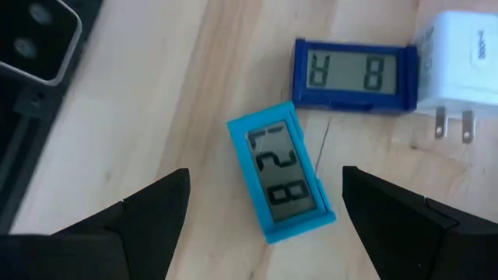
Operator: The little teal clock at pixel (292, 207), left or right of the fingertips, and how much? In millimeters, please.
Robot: right 11 millimeters
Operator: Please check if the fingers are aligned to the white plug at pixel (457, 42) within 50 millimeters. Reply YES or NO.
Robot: NO
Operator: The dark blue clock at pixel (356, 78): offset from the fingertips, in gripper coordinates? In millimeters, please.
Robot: right 46 millimeters / up 38 millimeters / forward 39 millimeters
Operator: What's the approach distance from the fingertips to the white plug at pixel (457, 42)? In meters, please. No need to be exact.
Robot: 0.03 meters
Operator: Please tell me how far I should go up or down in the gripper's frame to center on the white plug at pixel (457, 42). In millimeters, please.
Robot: up 56 millimeters
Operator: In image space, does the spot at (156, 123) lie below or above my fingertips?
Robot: above
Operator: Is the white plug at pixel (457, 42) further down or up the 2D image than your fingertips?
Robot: up
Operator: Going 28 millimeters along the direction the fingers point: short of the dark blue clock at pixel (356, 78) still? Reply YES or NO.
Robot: YES
